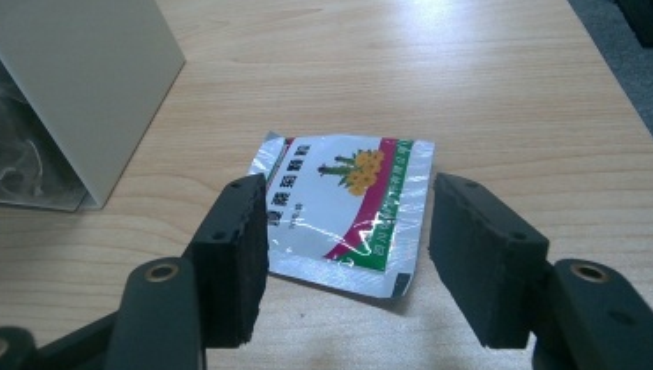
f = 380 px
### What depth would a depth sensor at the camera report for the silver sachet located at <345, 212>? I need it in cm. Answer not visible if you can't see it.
Maybe 15.5 cm.

